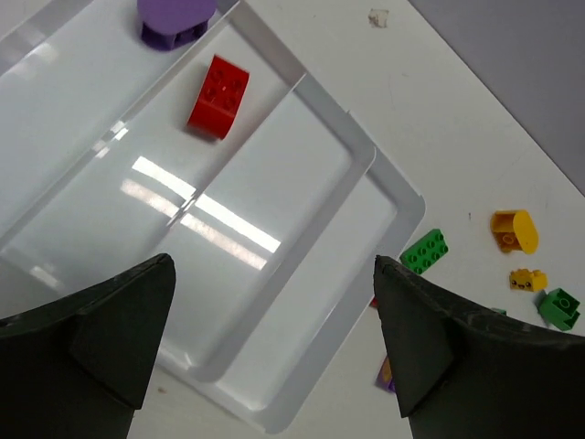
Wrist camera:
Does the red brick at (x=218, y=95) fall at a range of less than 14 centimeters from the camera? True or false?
false
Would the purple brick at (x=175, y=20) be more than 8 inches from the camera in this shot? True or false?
true
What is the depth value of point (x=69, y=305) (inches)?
3.5 inches
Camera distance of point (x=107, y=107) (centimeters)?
28.2 centimeters
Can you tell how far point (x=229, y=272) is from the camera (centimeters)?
32.3 centimeters
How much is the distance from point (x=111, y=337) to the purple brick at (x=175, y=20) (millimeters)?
261 millimeters
